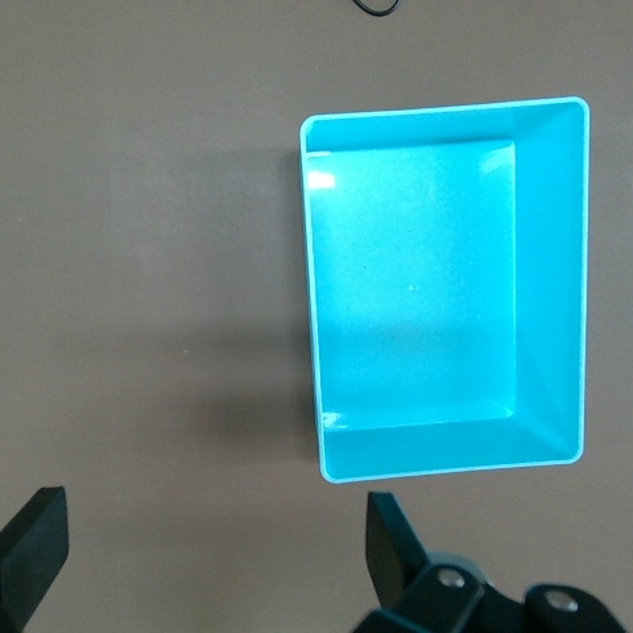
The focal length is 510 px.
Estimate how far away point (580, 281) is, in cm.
45.3
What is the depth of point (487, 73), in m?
0.511
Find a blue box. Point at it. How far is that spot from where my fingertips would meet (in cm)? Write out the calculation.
Where the fingertips would meet: at (221, 504), depth ≈ 16.4 cm
Blue box: at (551, 282), depth ≈ 49.0 cm
Ahead = object depth - fingertip depth = 49.0 - 16.4 = 32.6 cm
Right of the fingertips ≈ 29.8 cm
Down from the fingertips ≈ -9.4 cm
Distance = sqrt(ahead^2 + right^2 + down^2) = sqrt(32.6^2 + 29.8^2 + (-9.4)^2) = 45.2 cm
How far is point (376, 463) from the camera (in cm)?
49.2
